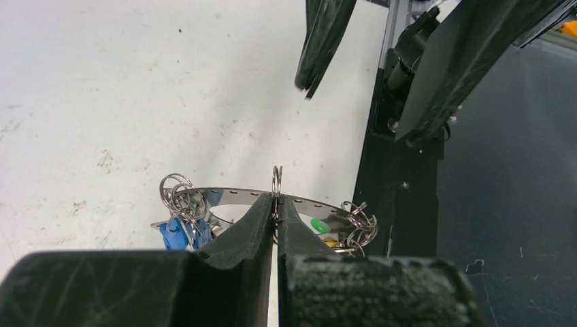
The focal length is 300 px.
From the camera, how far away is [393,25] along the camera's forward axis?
2.018 ft

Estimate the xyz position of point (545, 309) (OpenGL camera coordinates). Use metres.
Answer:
(0.367, -0.202, -0.414)

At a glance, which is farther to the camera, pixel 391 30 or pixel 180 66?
pixel 391 30

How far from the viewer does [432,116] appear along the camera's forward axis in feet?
0.334

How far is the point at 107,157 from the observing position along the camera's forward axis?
1.346 feet

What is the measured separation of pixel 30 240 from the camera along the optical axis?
0.353 metres

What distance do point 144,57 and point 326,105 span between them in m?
0.316

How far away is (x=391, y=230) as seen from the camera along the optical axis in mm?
425

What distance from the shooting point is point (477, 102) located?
56.3 cm

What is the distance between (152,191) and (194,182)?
0.189 ft

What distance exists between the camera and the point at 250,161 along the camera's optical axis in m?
0.439

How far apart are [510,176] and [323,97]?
350 mm

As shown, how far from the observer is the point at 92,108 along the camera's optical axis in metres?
0.437

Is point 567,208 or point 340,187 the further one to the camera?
point 567,208

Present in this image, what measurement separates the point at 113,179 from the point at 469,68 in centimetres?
42.7

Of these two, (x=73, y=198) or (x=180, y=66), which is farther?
(x=180, y=66)

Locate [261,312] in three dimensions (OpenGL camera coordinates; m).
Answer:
(-0.008, -0.047, -0.095)
